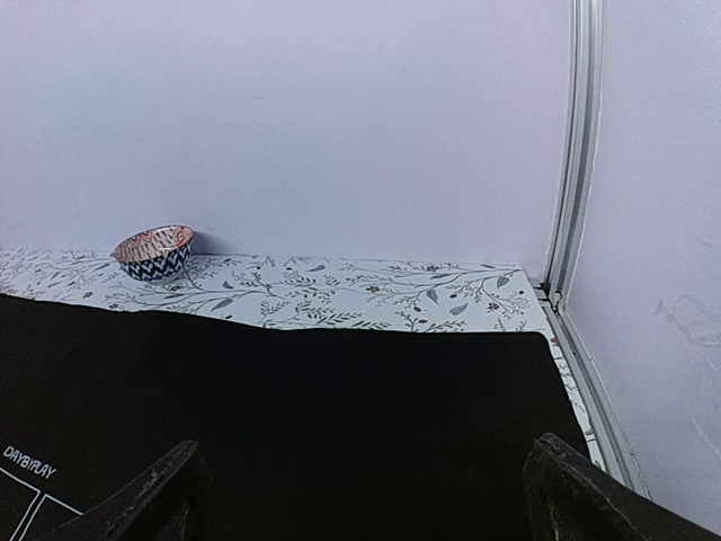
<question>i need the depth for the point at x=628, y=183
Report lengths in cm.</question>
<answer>31.1cm</answer>
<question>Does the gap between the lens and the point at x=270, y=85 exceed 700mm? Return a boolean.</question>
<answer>false</answer>
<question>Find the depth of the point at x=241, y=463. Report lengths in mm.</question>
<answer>238mm</answer>
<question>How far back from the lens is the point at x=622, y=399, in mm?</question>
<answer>284mm</answer>
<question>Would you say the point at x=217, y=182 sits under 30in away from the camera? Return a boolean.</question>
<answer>true</answer>
